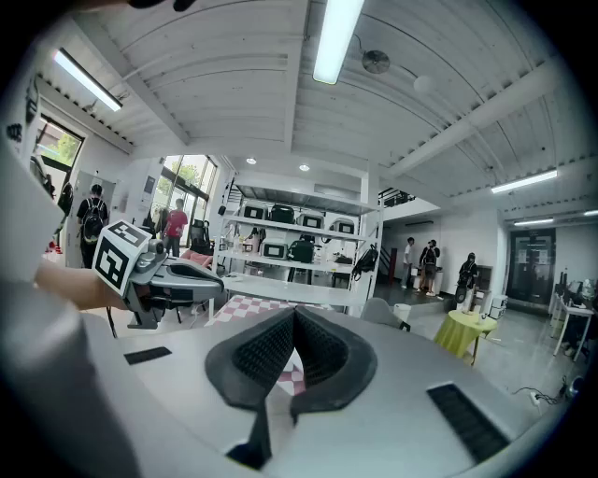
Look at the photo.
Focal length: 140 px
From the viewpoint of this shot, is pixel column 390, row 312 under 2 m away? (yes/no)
yes
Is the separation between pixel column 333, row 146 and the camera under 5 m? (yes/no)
yes
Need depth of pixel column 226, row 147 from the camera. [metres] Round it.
2.1
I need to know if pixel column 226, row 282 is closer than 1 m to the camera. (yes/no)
no
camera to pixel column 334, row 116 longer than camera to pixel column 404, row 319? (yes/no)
no
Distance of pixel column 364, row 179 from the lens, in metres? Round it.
2.3
